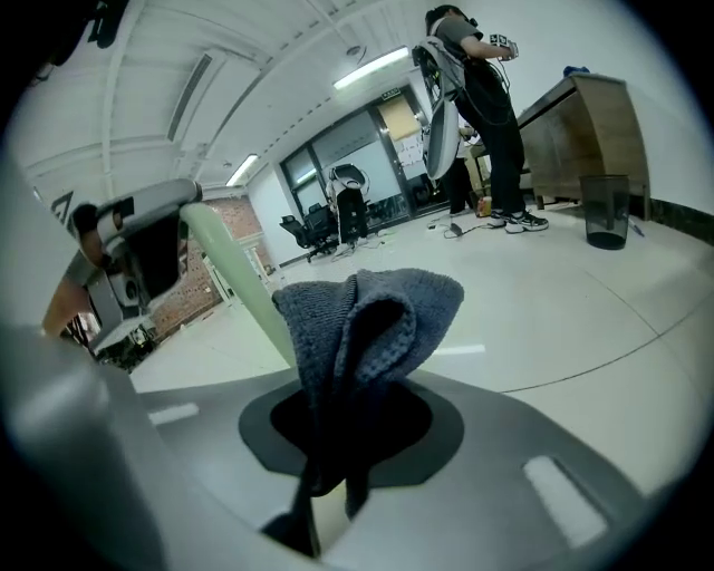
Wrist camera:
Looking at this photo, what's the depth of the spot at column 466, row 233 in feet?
3.4 ft

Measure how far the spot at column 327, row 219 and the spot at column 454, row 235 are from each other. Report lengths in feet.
9.4 ft

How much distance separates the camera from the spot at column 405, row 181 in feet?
9.4 ft

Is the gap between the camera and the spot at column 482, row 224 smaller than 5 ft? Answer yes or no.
yes

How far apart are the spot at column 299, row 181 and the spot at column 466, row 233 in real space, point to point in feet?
13.2 ft

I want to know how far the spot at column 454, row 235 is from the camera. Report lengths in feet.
3.5 ft

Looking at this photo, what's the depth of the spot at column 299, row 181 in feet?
12.1 ft

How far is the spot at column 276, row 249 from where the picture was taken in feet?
14.6 ft

